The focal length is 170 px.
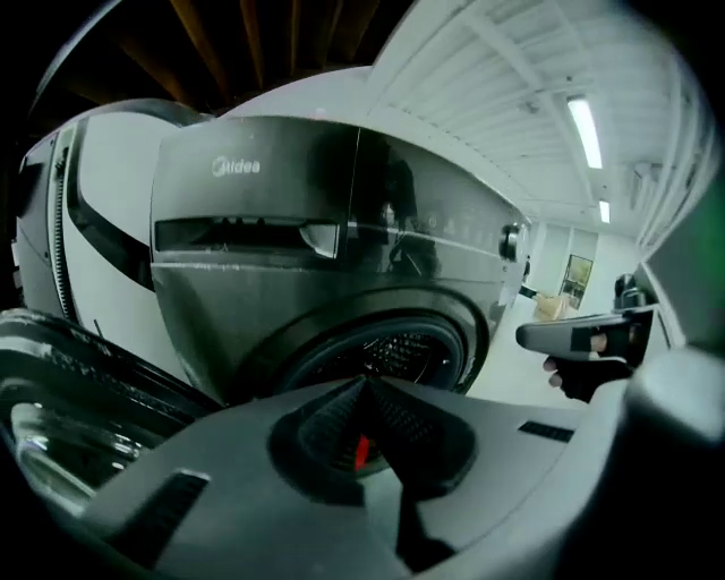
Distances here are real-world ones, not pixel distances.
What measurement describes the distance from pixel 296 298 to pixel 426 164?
182mm

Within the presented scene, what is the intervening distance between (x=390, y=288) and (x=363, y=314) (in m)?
0.039

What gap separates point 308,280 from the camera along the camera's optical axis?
14.5 centimetres

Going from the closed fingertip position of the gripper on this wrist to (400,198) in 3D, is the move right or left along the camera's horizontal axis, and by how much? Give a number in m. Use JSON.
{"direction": "right", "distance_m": 0.028}

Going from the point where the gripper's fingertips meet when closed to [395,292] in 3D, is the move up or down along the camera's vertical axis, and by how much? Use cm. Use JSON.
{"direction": "up", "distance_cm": 5.3}

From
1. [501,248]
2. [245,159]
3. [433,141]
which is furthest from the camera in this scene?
[501,248]

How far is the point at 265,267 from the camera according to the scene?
0.132 m

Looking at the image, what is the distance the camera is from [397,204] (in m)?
0.144

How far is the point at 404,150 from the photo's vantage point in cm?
13.0

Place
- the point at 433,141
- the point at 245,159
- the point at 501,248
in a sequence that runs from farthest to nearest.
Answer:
the point at 501,248
the point at 433,141
the point at 245,159

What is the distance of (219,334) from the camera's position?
13.7cm

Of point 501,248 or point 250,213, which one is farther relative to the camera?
point 501,248

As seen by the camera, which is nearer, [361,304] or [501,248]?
[361,304]

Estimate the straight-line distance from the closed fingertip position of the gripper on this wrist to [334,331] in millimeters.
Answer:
79

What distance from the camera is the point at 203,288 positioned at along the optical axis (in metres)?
0.122

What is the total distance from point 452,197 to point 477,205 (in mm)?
45

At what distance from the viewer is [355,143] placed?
11.7cm

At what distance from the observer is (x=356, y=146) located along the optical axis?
4.66 inches

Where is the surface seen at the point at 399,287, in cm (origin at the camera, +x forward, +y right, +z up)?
(17.6, 4.0, 0.6)

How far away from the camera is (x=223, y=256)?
0.119 metres

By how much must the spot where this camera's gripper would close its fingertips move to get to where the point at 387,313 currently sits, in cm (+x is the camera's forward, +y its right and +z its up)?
(7.9, 2.2, 3.0)

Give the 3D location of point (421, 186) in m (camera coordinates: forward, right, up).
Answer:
(0.145, 0.059, 0.104)

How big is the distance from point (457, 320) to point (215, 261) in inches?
11.80

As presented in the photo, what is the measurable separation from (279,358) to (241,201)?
0.512 feet

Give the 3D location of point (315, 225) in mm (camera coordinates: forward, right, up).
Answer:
(133, -38, 55)

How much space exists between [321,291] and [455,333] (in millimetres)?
219

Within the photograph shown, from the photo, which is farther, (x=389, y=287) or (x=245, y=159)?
(x=389, y=287)
